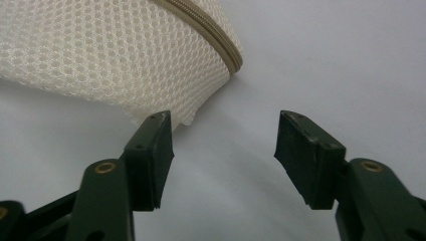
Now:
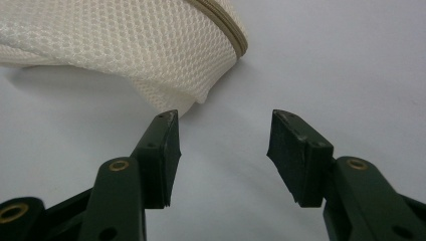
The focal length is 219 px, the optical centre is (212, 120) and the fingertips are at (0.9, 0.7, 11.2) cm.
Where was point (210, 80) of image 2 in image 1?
[197, 101]
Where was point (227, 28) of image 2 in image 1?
[218, 43]
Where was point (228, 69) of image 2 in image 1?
[220, 86]
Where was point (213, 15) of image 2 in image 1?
[202, 29]
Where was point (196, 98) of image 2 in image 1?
[179, 121]
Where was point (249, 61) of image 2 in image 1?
[245, 77]
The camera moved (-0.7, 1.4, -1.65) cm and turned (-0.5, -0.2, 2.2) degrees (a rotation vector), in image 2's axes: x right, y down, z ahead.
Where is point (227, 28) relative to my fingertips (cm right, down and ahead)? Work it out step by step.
In image 1: (218, 43)
Lens distortion: small
With the camera's turn undone = (218, 43) rotated by (0.5, 0.2, -2.2) degrees = (216, 41)
Parallax in y = 41 - 28 = 13 px
Pixels from centre = 41 - 120 = -79 px
Depth = (focal length * move down - pixels from centre * move ahead) / parallax = (219 * 1.4 - (-79) * (-1.65)) / 13 = (306.6 - 130.35) / 13 = 176.25 / 13 = 13.6 cm
Right of the camera = (x - centre x) * depth / focal length = (227 - 212) * 13.6 / 219 = 0.9 cm
Down from the camera = (y - centre y) * depth / focal length = (28 - 120) * 13.6 / 219 = -5.7 cm
From the fingertips = (right, down, depth) - fingertips = (0.9, -5.7, 13.6) - (0.9, 0.7, 11.2) = (0.0, -6.4, 2.4) cm
Between the fingers? no
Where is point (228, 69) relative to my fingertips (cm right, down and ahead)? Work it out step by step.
In image 1: (220, 86)
Lens distortion: small
With the camera's turn undone = (220, 86) rotated by (0.5, 0.2, -2.2) degrees = (219, 84)
Parallax in y = 84 - 69 = 15 px
Pixels from centre = 84 - 120 = -36 px
Depth = (focal length * move down - pixels from centre * move ahead) / parallax = (219 * 1.4 - (-36) * (-1.65)) / 15 = (306.6 - 59.4) / 15 = 247.2 / 15 = 16.5 cm
Right of the camera = (x - centre x) * depth / focal length = (228 - 212) * 16.5 / 219 = 1.2 cm
Down from the camera = (y - centre y) * depth / focal length = (69 - 120) * 16.5 / 219 = -3.8 cm
From the fingertips = (right, down, depth) - fingertips = (1.2, -3.8, 16.5) - (0.9, 0.7, 11.2) = (0.3, -4.5, 5.3) cm
Between the fingers? no
